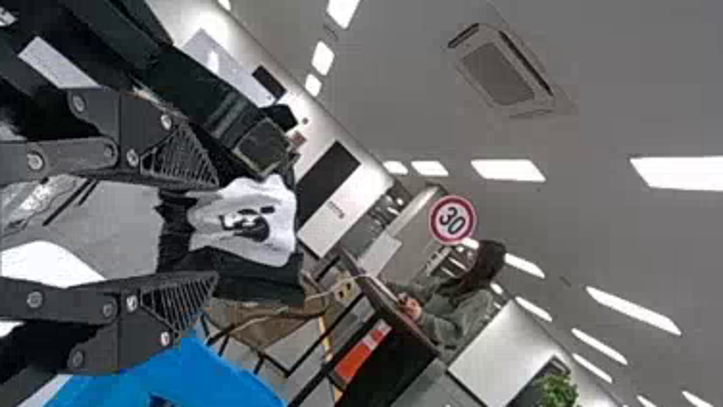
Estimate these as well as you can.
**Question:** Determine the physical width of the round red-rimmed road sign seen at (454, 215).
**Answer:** It's about 44.0 centimeters across.

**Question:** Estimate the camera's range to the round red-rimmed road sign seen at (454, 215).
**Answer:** Close to 400.0 centimeters.

